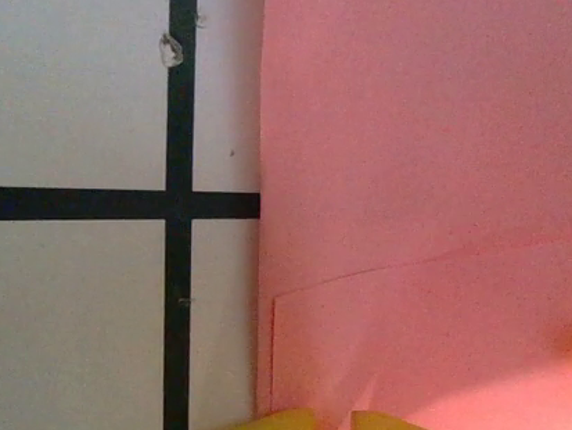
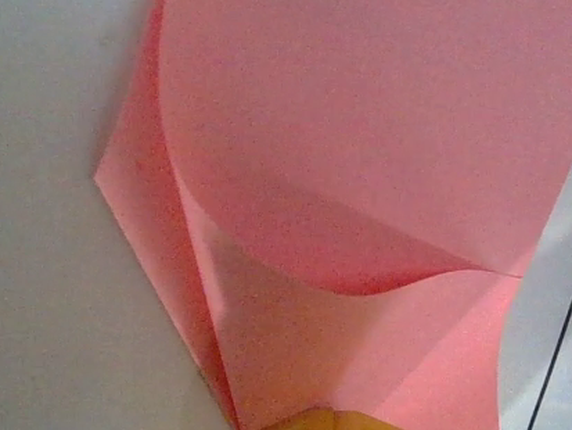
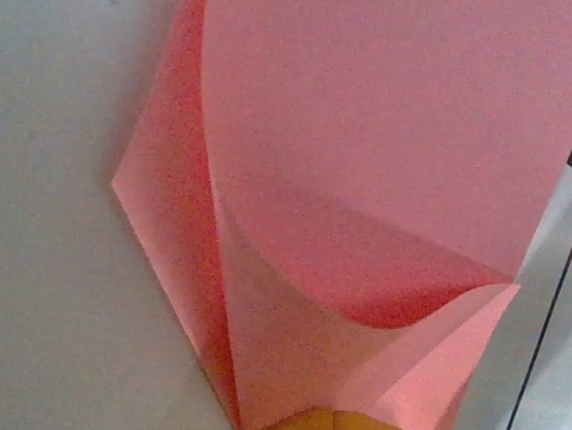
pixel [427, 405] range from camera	0.110 metres.
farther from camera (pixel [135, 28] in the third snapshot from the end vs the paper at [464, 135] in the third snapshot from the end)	The paper at [464, 135] in the third snapshot from the end.
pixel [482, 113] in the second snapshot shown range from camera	0.097 metres.
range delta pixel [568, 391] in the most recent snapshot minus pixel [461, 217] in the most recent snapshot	0.100 metres.
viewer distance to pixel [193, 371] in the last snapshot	0.069 metres.
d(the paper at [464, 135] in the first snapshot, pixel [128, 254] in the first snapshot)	0.070 metres.
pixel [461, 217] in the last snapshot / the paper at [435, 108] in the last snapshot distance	0.023 metres.
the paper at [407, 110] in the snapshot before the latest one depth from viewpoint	0.084 metres.
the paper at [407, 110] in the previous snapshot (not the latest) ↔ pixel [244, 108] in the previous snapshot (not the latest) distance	0.030 metres.
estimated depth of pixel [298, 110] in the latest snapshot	0.069 metres.
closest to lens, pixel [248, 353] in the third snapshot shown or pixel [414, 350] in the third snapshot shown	Pixel [248, 353] in the third snapshot shown.
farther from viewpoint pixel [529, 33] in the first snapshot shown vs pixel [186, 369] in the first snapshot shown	Pixel [529, 33] in the first snapshot shown.
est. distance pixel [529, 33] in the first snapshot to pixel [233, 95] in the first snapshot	0.077 metres.
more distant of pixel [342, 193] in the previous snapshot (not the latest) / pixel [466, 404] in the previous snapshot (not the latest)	Pixel [466, 404] in the previous snapshot (not the latest).
